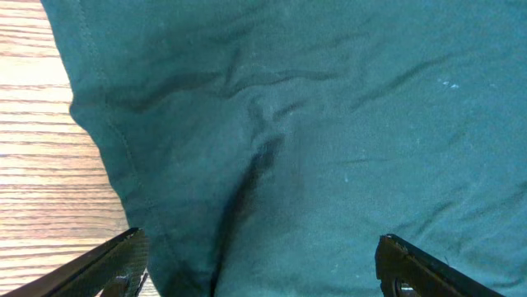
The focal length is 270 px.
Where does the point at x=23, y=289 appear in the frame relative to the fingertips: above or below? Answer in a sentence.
In the frame, the point at x=23, y=289 is below the fingertips.

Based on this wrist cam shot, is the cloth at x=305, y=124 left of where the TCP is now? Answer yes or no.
No.

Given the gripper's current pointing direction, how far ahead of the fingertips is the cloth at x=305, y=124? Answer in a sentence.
Moving straight along its axis, the tool tip reaches the level of the cloth at x=305, y=124 after 0.112 metres.

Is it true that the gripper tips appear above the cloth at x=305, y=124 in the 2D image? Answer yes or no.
No.

